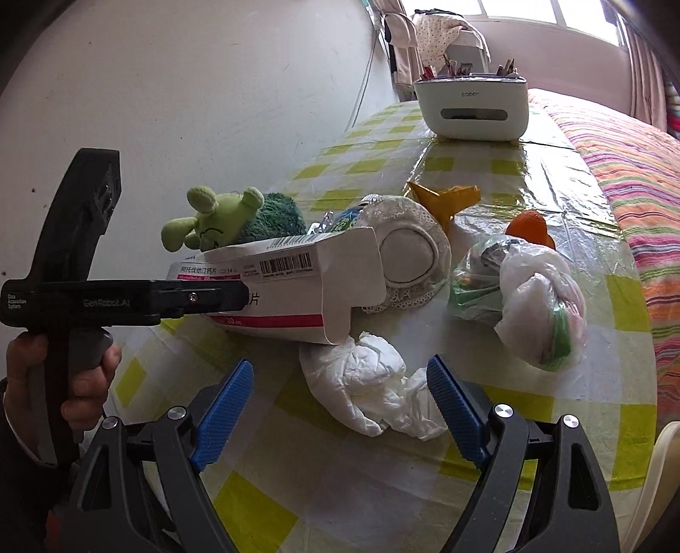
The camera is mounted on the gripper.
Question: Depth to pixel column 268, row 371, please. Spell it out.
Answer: Eighteen centimetres

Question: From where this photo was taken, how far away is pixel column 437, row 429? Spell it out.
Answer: Twelve centimetres

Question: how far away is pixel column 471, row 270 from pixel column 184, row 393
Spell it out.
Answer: Twenty-five centimetres

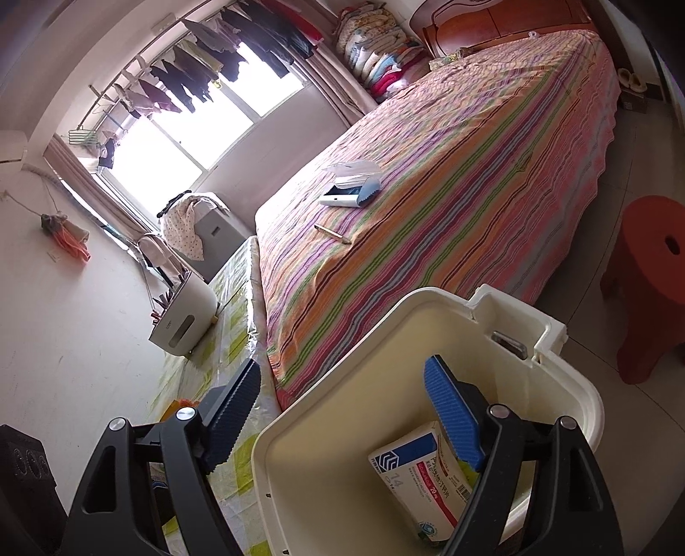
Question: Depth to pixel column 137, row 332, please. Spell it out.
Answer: One hundred three centimetres

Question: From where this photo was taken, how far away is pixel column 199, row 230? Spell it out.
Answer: One hundred ninety-five centimetres

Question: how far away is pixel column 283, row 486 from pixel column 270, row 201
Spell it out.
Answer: One hundred forty-one centimetres

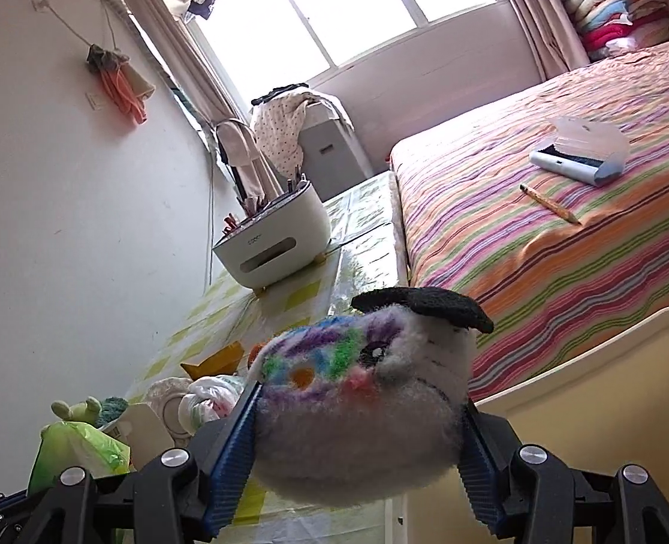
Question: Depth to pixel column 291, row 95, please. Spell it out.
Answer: Two hundred eleven centimetres

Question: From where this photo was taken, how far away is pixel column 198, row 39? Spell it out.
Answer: Two hundred thirty-one centimetres

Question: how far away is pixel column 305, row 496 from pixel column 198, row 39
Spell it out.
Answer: Three hundred nine centimetres

